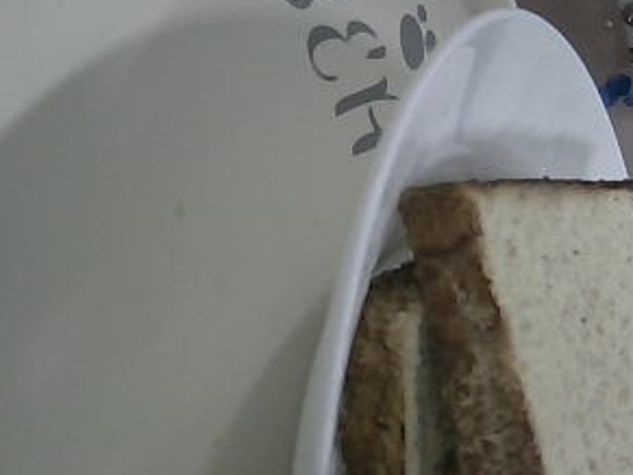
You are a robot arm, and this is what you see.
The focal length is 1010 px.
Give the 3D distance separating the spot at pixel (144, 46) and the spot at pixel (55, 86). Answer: 24 mm
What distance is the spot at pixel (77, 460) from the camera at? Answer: 174 mm
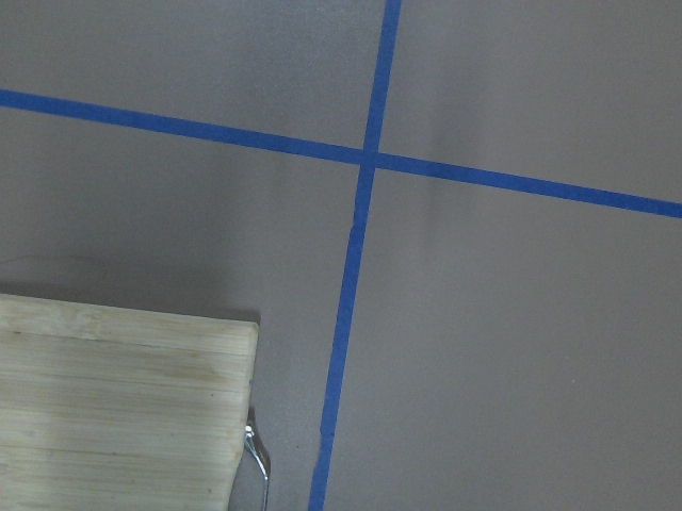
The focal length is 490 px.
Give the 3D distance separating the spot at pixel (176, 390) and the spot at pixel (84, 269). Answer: 95 mm
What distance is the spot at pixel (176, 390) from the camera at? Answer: 298 mm
